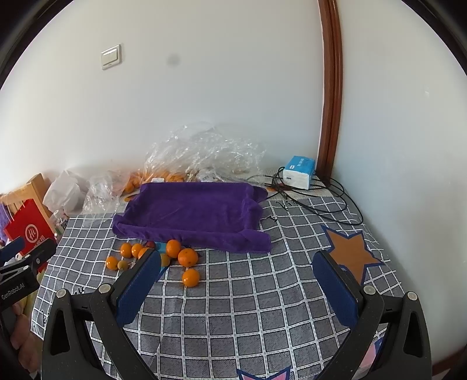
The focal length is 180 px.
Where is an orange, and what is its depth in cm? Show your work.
Location: (187, 256)
Opposite edges: (177, 257), (198, 257)
Size in the image = 198 - 177 = 21 px
Real size: about 4.1 cm
Distance from the camera = focal length * real size / size in the image = 180 * 4.1 / 21 = 35.1 cm
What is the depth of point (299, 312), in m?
0.24
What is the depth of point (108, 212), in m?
0.46
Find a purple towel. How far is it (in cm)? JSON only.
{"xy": [218, 215], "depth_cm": 46.0}
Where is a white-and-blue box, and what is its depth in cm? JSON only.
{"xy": [297, 174], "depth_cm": 54.2}
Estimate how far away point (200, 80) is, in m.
0.50
